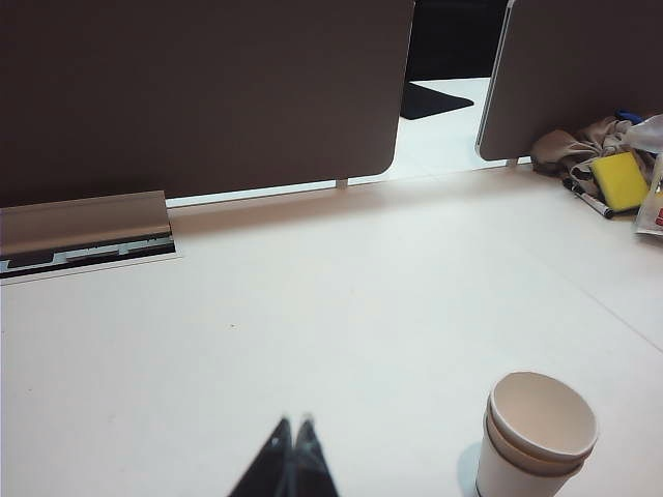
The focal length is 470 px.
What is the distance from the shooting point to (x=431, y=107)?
138.9 centimetres

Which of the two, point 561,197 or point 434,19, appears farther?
point 434,19

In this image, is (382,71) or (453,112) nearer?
(382,71)

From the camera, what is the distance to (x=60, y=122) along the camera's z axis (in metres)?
0.650

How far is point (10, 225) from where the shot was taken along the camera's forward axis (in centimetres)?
66.7

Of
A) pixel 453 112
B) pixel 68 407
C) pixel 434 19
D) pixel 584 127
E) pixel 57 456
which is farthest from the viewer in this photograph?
pixel 434 19

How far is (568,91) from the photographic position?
37.47 inches

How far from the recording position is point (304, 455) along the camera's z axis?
420 millimetres

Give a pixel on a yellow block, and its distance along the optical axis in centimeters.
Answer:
(618, 178), 85.3 centimeters

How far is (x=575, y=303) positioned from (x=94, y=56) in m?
0.717

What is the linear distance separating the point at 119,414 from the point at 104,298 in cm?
19.0

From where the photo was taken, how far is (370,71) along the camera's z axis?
78.5cm

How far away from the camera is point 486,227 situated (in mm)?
798

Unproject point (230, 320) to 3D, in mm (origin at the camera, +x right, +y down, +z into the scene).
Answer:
(-132, 85, 567)

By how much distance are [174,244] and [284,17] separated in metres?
0.371

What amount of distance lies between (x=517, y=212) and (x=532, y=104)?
253 millimetres

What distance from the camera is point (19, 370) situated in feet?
1.595

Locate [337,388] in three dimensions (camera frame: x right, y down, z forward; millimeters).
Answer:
(-3, 144, 487)
